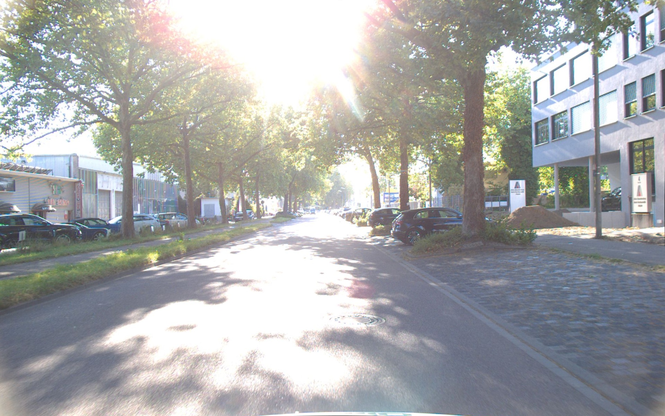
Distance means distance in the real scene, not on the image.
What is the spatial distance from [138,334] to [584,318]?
5.70 meters

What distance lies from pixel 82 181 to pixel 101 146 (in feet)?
58.2

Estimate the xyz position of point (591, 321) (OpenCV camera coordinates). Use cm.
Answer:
(324, 142, 716)

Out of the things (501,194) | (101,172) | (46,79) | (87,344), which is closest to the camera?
(87,344)

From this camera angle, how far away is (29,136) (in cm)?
2399

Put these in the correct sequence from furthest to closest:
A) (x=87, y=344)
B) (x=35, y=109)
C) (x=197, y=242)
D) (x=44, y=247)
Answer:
(x=35, y=109) → (x=197, y=242) → (x=44, y=247) → (x=87, y=344)

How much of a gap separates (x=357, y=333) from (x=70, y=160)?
56.1 m

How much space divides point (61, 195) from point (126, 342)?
51.4 m

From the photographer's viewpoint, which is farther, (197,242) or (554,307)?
(197,242)

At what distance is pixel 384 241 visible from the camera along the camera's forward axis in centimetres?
2437

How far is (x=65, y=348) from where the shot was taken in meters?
6.40

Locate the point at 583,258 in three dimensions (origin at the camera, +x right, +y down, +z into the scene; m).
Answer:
(5.92, 1.24, 13.48)

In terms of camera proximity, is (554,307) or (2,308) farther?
(2,308)

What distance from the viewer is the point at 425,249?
17466 millimetres

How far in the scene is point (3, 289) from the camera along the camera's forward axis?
9917mm

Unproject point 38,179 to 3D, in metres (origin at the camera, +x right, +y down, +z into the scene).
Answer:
(-25.75, -2.03, 48.10)

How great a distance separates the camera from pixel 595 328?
6774 mm

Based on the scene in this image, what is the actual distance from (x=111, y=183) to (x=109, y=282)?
57.0 meters

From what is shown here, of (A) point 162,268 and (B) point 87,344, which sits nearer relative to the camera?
(B) point 87,344

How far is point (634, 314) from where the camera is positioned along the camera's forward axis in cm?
739

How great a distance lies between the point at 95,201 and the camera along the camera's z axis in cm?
6027

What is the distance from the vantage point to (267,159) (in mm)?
67882

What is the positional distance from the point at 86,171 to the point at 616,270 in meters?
56.7
